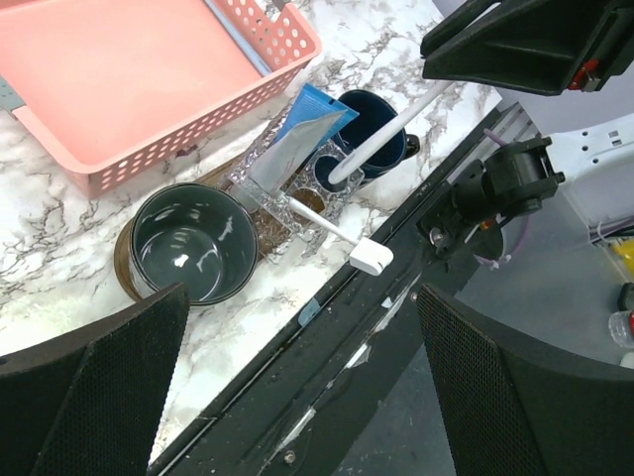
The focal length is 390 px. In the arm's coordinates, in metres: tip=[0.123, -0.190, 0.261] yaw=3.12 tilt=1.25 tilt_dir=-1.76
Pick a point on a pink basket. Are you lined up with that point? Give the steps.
Pink basket: pixel (120, 83)
Spot straight below the gripper: (187, 342)
Offset right in the picture: about -0.097 m
Offset up in the picture: about 0.251 m
Picture right, in the arm's axes = (cos(yaw), sin(yaw)) = (cos(3.12), sin(3.12)) = (-1.000, 0.022)
Picture up, in the arm's axes = (-sin(yaw), cos(yaw)) = (-0.022, -1.000)
Move = offset right * picture right + offset up * picture up = -0.097 * (-1.000, 0.022) + 0.251 * (-0.022, -1.000) = (0.091, -0.253) m
New position = tip + move = (0.123, -0.190) + (0.091, -0.253) = (0.214, -0.443) m
Length of the move = sqrt(0.091^2 + (-0.253)^2) = 0.269 m
Lined up (within 0.02 m)? 0.269 >= 0.02, so no
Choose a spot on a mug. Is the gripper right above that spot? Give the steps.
Mug: pixel (192, 233)
Spot straight below the gripper: (187, 342)
Offset right in the picture: about -0.013 m
Offset up in the picture: about 0.091 m
Picture right, in the arm's axes = (cos(yaw), sin(yaw)) = (cos(3.12), sin(3.12)) = (-1.000, 0.022)
Picture up, in the arm's axes = (-sin(yaw), cos(yaw)) = (-0.022, -1.000)
Move = offset right * picture right + offset up * picture up = -0.013 * (-1.000, 0.022) + 0.091 * (-0.022, -1.000) = (0.011, -0.091) m
New position = tip + move = (0.123, -0.190) + (0.011, -0.091) = (0.134, -0.281) m
Length of the move = sqrt(0.011^2 + (-0.091)^2) = 0.092 m
Lined up (within 0.02 m)? 0.092 >= 0.02, so no
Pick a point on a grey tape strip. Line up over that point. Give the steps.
Grey tape strip: pixel (16, 101)
Spot straight below the gripper: (187, 342)
Offset right in the picture: about -0.149 m
Offset up in the picture: about 0.151 m
Picture right, in the arm's axes = (cos(yaw), sin(yaw)) = (cos(3.12), sin(3.12)) = (-1.000, 0.022)
Picture up, in the arm's axes = (-sin(yaw), cos(yaw)) = (-0.022, -1.000)
Move = offset right * picture right + offset up * picture up = -0.149 * (-1.000, 0.022) + 0.151 * (-0.022, -1.000) = (0.146, -0.154) m
New position = tip + move = (0.123, -0.190) + (0.146, -0.154) = (0.269, -0.344) m
Length of the move = sqrt(0.146^2 + (-0.154)^2) = 0.212 m
Already lined up (within 0.02 m)? 0.212 >= 0.02, so no
